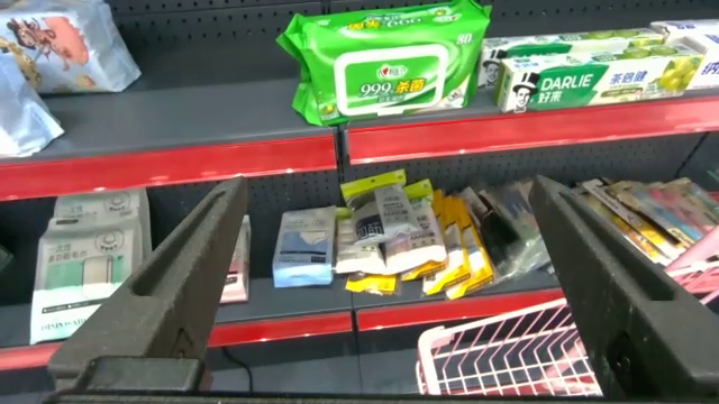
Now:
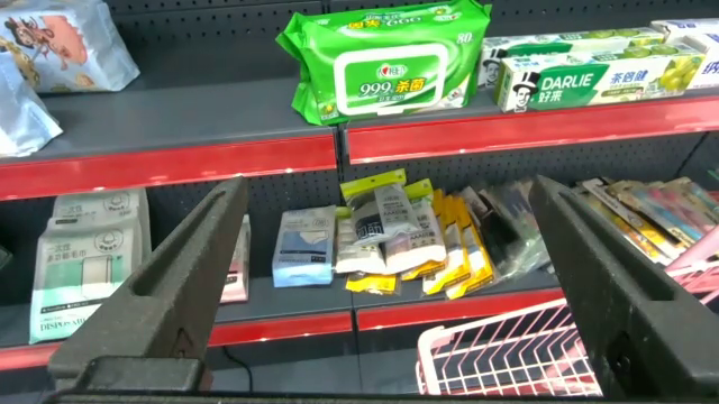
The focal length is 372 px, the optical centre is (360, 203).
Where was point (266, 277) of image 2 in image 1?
[267, 278]
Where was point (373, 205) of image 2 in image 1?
[373, 206]
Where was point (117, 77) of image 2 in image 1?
[118, 78]
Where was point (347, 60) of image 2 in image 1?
[348, 60]
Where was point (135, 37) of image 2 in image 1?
[136, 38]
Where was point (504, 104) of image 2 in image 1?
[504, 105]
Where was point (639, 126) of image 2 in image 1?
[639, 126]
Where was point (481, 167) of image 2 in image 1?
[481, 168]
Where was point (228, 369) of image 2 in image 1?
[228, 370]
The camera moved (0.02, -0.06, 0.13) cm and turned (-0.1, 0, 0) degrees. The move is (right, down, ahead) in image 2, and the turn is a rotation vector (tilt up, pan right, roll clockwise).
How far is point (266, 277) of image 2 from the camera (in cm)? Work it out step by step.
Same point in image 1: (267, 278)
Lens distortion: small
Without the rotation = (267, 278) rotated by (0.1, 0, 0) degrees = (267, 277)
Parallax in x = 267 - 266 = 1 px, too small to triangulate
Estimated depth ≈ 77.4 cm
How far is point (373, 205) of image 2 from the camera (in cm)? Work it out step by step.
Same point in image 1: (373, 206)
Lens distortion: small
Without the rotation = (373, 206) rotated by (0.1, 0, 0) degrees = (373, 205)
Parallax in x = 373 - 373 = 0 px, too small to triangulate
Estimated depth ≈ 80.3 cm
